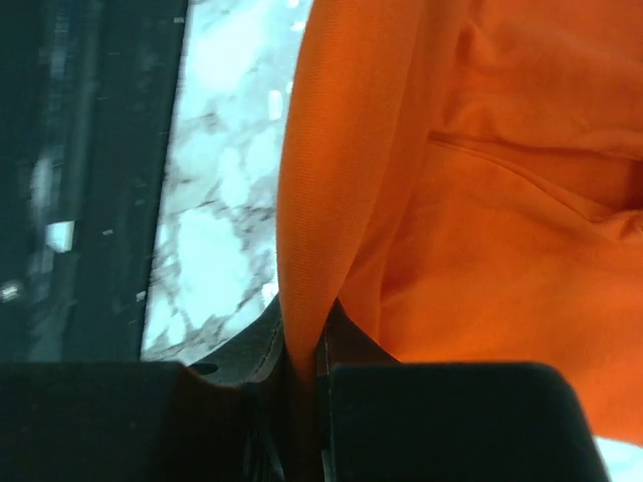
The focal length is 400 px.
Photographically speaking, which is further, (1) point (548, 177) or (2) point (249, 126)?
(2) point (249, 126)

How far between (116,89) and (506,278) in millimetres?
204

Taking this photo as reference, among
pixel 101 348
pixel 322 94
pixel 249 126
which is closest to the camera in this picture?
pixel 322 94

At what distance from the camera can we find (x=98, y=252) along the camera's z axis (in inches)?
8.08

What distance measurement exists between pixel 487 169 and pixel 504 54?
0.146 ft

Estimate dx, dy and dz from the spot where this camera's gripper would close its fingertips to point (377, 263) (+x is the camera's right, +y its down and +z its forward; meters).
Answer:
(0.028, -0.011, 0.012)

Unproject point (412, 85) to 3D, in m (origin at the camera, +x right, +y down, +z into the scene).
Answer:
(0.032, -0.057, 0.143)

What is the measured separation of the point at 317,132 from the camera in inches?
3.58

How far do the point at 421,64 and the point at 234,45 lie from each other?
91 mm

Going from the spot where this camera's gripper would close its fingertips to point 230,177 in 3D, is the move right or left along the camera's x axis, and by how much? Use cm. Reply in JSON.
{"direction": "left", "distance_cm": 3.9}

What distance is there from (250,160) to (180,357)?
0.107 m

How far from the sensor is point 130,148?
7.75 inches

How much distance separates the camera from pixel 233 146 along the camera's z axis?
0.613ft

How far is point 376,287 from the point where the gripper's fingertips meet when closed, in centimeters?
3.1

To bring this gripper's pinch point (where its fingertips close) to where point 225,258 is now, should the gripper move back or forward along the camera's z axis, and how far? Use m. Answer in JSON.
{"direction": "forward", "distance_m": 0.044}

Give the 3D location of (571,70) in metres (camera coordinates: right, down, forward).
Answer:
(0.095, -0.067, 0.150)

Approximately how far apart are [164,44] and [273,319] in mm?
156

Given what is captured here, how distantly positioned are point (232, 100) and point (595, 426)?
0.211 metres

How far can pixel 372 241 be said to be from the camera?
0.514 feet

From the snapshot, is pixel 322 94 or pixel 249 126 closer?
pixel 322 94

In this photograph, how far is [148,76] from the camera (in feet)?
0.629

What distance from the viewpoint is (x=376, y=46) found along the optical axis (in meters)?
0.092

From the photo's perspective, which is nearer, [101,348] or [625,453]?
[625,453]

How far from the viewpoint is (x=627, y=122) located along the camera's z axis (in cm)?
15.2

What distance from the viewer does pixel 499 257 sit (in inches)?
6.42

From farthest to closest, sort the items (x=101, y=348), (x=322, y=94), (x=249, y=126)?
(x=101, y=348) → (x=249, y=126) → (x=322, y=94)

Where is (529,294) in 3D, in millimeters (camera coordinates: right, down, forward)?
(85, 21, 161)
